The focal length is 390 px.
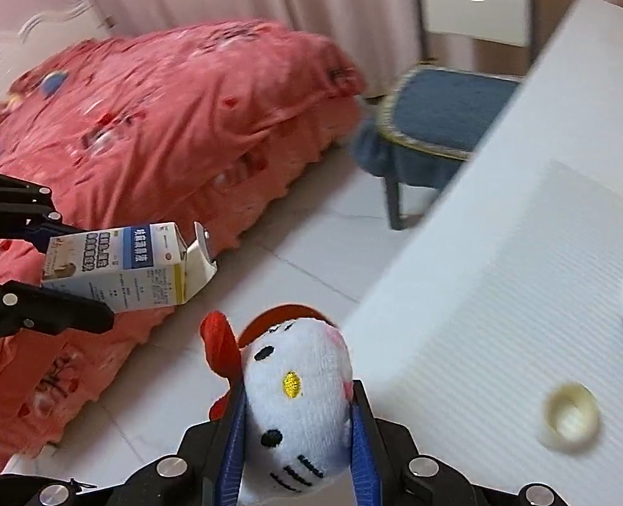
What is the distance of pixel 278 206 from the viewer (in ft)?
4.775

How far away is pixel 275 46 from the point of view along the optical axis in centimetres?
115.4

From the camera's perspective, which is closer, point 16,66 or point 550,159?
point 550,159

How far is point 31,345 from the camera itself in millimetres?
827

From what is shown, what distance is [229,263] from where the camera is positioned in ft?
4.401

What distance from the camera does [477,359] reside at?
0.256 m

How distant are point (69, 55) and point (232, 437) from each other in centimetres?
290.3

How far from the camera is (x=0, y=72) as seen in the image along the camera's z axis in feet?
6.562

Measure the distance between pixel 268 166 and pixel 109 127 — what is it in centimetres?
52.4

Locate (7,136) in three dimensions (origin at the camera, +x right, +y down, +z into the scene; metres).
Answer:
(-1.703, -0.729, 1.676)

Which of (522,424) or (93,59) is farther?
(93,59)

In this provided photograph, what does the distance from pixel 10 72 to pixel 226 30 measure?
2083mm

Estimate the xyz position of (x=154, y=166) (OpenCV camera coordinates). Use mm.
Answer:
(-405, -235, 956)

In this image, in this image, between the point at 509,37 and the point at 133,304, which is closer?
the point at 133,304

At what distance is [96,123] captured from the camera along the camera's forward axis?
3.674 feet

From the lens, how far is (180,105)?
3.348 feet

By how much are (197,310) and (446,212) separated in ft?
3.487
